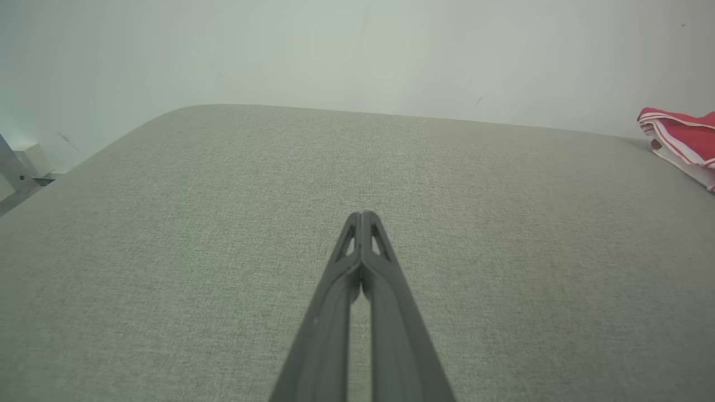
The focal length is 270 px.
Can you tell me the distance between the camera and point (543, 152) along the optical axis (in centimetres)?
35.8

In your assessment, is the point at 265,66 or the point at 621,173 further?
the point at 265,66

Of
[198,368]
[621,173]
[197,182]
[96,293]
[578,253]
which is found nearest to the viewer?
[198,368]

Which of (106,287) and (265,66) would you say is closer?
(106,287)

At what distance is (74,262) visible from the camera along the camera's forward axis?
0.191m

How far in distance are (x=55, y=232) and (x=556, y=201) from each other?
457mm

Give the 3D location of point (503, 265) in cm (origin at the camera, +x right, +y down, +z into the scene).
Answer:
(11.3, 4.0, 20.8)

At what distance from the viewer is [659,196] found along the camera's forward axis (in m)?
0.288

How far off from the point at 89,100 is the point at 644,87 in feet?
4.271

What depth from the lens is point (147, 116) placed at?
634 millimetres

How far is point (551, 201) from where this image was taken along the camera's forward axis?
0.875 feet

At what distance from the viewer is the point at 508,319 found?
7.00 inches

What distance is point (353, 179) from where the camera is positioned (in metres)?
0.273

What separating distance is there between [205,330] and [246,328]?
24 mm

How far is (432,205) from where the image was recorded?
252 mm

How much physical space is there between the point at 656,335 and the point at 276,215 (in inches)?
11.56

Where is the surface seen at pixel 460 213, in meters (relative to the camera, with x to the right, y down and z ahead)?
(0.094, -0.001, 0.247)

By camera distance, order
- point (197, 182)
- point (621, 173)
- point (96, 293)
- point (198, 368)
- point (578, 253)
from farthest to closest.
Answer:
point (621, 173) > point (197, 182) > point (578, 253) > point (96, 293) > point (198, 368)

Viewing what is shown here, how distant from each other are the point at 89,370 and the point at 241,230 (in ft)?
0.398

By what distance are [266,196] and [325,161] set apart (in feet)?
0.263

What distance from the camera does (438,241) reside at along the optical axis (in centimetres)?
22.1

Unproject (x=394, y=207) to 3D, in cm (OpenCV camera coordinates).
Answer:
(3.4, -0.6, 24.6)

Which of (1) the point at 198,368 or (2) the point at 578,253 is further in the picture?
(2) the point at 578,253
